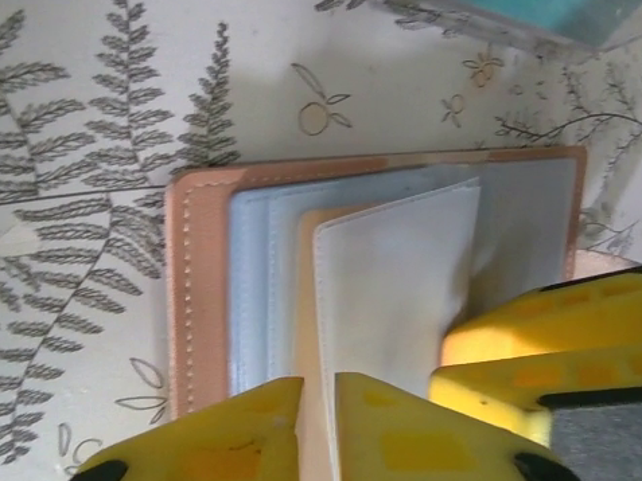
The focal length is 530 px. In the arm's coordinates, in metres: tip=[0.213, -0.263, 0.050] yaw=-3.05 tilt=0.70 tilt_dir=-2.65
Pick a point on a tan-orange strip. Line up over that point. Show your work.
Tan-orange strip: pixel (304, 289)
Going straight down, the gripper lands at: (233, 339)
Gap right in the picture ≈ 0.019 m
Gap up in the picture ≈ 0.008 m
Picture right, in the arm's axes = (cos(yaw), sin(yaw)) = (cos(-3.05), sin(-3.05)) = (-0.996, -0.091)
Picture up, in the arm's axes = (-sin(yaw), cos(yaw)) = (0.091, -0.996)
Move = gap right × picture right + gap up × picture up = 0.019 × (-0.996, -0.091) + 0.008 × (0.091, -0.996) = (-0.018, -0.010) m
Goal = tip + move = (0.213, -0.263) + (-0.018, -0.010) = (0.195, -0.273) m
Distance to move = √((-0.018)² + (-0.010)²) = 0.021 m
Lined up before moving (within 0.02 m)? 0.021 ≥ 0.02, so no
